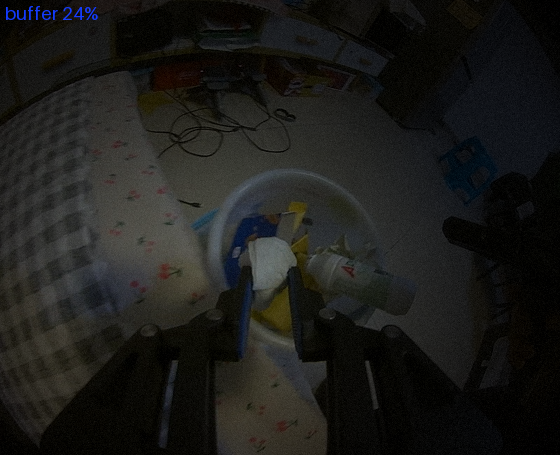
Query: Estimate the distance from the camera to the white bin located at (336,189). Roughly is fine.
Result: roughly 24 centimeters
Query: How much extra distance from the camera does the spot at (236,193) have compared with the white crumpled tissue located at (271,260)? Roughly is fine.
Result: roughly 9 centimeters
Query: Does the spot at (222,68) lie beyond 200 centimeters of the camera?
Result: no
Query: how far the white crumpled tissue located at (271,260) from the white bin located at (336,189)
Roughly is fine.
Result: roughly 16 centimeters
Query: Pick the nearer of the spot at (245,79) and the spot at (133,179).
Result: the spot at (133,179)
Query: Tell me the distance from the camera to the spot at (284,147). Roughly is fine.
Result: roughly 71 centimeters
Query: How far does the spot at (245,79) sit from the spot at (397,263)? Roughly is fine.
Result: roughly 89 centimeters
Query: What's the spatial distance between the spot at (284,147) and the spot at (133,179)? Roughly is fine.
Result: roughly 60 centimeters
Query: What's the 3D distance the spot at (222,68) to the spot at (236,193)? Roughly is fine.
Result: roughly 69 centimeters
